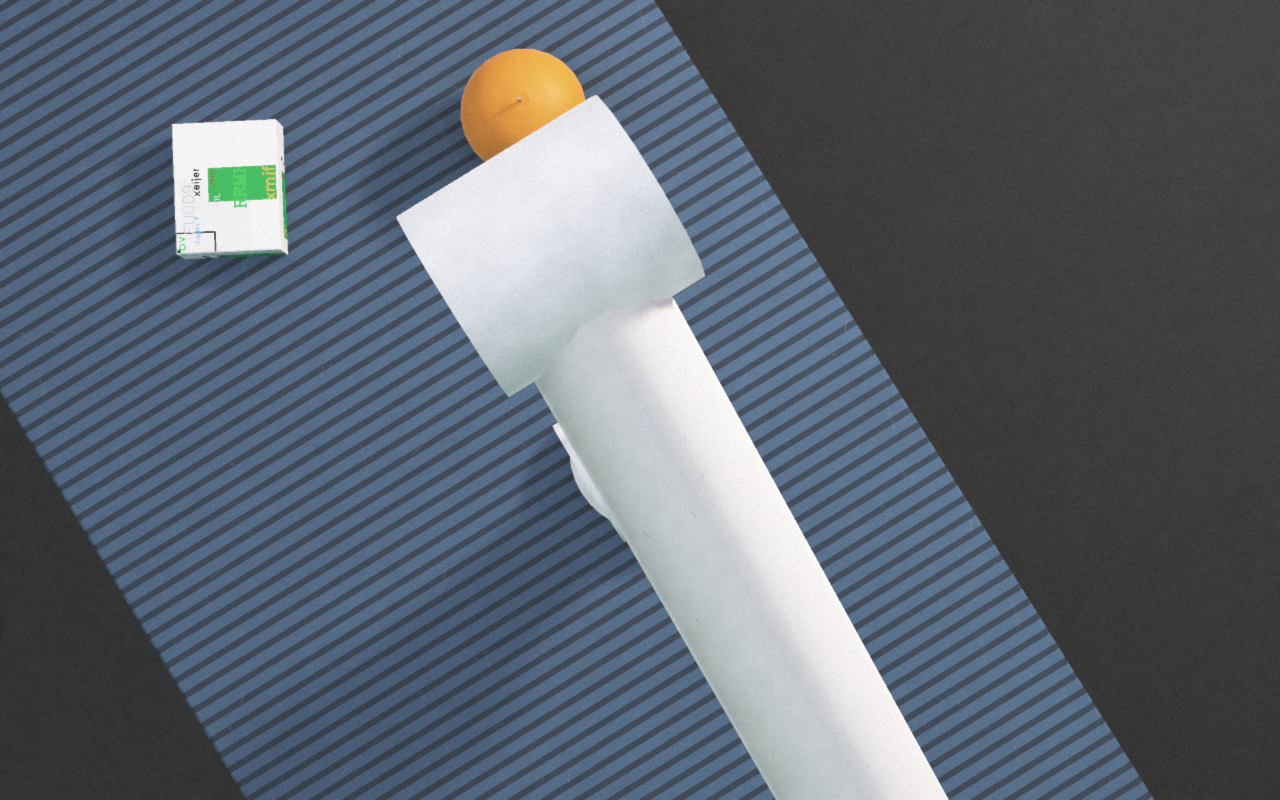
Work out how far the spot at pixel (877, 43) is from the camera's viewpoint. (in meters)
2.00 m
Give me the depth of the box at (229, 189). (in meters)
1.31 m
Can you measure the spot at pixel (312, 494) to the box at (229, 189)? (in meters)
0.21 m
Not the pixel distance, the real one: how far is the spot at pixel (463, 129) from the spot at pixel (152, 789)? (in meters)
0.95 m
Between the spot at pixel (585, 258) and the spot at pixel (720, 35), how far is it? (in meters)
1.33 m
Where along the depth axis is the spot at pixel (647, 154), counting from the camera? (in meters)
1.34 m
